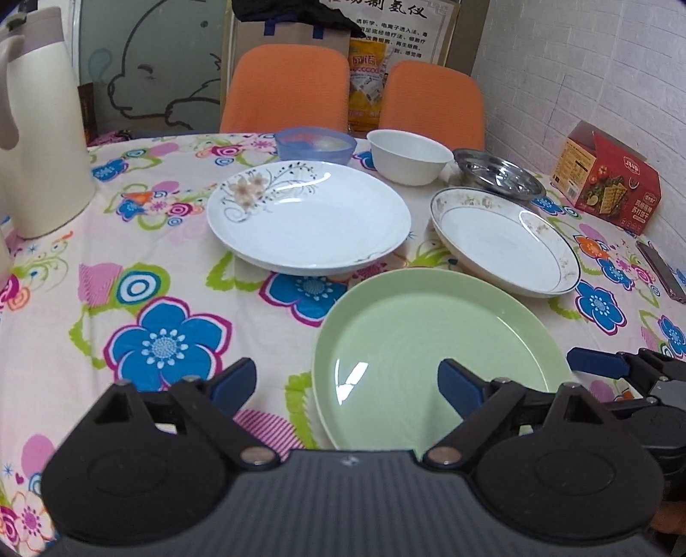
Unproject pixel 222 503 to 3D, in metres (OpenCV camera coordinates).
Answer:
(-0.023, 0.038, 0.043)

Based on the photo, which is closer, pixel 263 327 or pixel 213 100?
pixel 263 327

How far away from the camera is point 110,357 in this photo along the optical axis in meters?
0.159

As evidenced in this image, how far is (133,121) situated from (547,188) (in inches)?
65.83

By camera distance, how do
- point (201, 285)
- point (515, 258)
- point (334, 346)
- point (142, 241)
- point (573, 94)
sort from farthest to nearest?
point (573, 94) > point (515, 258) > point (142, 241) > point (201, 285) > point (334, 346)

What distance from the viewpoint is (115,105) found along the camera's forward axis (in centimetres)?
102.4

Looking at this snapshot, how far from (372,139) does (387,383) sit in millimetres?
321

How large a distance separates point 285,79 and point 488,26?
0.968m

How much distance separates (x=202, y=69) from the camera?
104.5cm

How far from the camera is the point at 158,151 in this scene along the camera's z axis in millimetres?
386

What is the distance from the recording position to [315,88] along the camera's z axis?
759 mm

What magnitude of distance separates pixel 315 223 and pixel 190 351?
6.48 inches

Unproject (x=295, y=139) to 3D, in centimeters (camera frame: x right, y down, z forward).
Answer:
(-7.6, -18.9, 37.8)

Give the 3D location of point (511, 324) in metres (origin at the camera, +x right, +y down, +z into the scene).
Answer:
(0.125, 0.031, 0.231)

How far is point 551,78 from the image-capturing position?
705 mm

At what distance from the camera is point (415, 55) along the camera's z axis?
3.637 feet

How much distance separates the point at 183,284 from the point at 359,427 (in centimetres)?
16.2

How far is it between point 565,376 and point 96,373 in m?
0.318

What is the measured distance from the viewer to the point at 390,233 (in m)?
0.271

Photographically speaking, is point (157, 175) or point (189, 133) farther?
point (189, 133)

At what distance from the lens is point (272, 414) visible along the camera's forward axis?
16.1cm

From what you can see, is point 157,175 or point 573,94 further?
point 573,94

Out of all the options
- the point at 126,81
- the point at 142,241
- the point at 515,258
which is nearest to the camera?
the point at 142,241
